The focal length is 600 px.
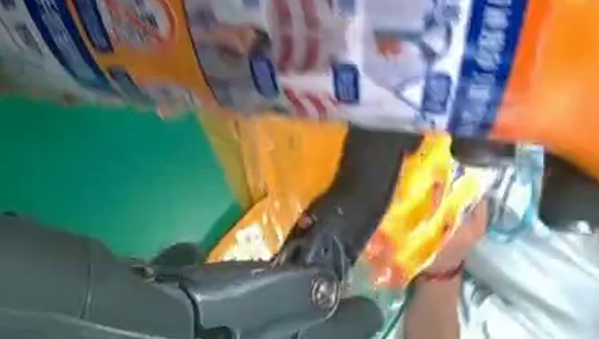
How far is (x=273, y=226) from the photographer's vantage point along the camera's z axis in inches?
19.25

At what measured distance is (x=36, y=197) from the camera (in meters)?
0.297

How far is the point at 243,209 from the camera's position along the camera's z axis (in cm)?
44.9

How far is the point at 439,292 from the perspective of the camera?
0.949 m

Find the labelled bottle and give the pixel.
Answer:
(592, 48)

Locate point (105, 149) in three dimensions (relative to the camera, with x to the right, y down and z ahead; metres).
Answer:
(-0.105, -0.011, 0.322)

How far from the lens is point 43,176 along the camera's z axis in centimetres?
29.5

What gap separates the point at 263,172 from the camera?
451mm

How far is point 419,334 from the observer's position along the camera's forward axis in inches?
38.06

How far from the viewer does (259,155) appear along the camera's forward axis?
43.7 centimetres
